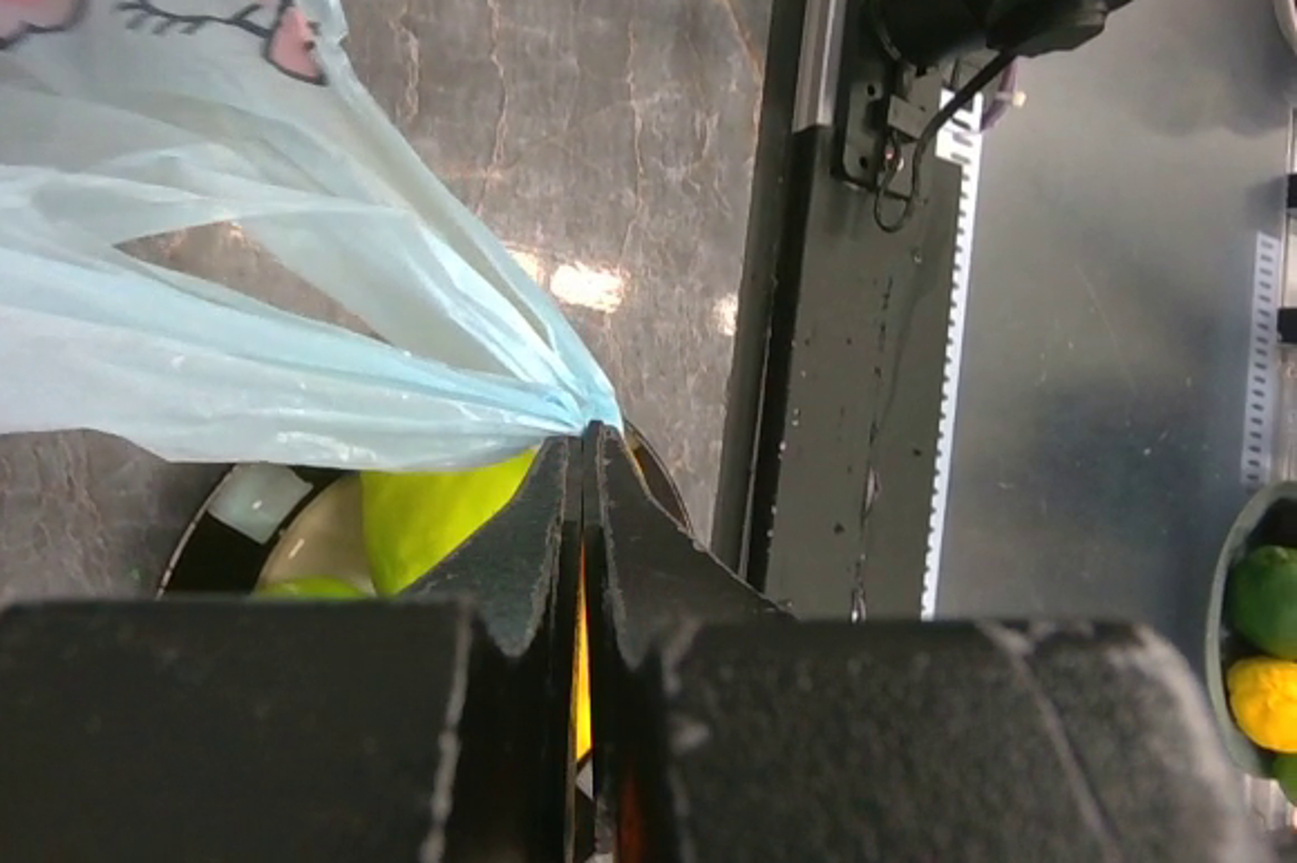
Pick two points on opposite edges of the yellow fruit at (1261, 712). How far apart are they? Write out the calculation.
Real size ≈ 6.0 cm
Endpoints: (1261, 658), (1261, 745)
Apparent size = 745 - 658 = 87 px
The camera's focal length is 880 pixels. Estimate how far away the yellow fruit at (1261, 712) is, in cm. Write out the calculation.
Depth = focal length × real size / apparent size = 880 × 6.0 / 87 = 60.7 cm
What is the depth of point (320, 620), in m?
0.033
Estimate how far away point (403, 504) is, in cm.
28.8
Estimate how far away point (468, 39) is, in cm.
36.6
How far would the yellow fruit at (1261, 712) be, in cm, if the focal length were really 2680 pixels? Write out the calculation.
Depth = focal length × real size / apparent size = 2680 × 6.0 / 87 = 184.8 cm
